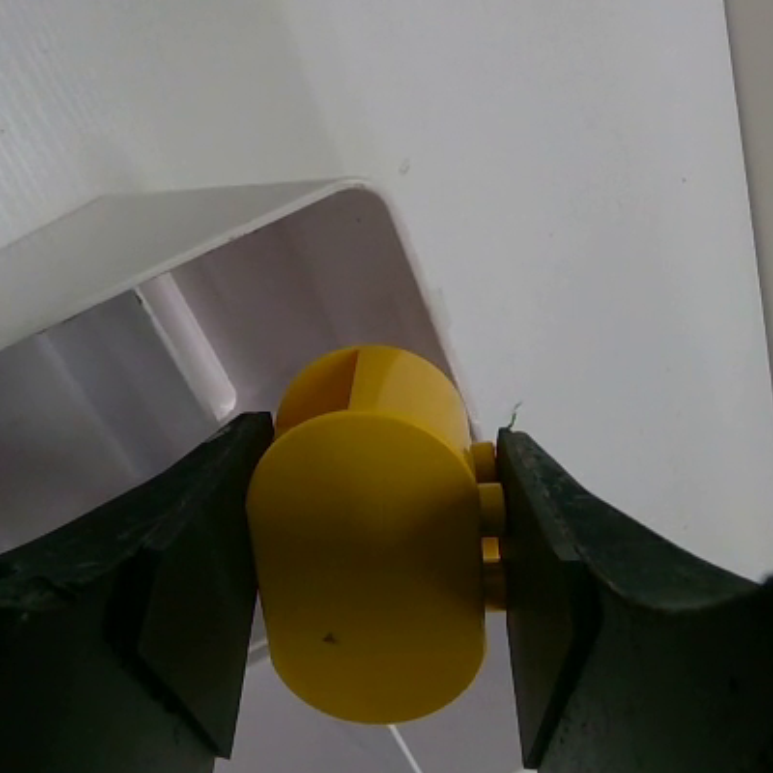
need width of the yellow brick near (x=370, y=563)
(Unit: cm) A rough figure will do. 4 centimeters
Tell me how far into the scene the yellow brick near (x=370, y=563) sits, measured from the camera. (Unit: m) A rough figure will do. 0.12 meters
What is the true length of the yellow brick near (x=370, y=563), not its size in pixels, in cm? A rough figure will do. 7 centimeters
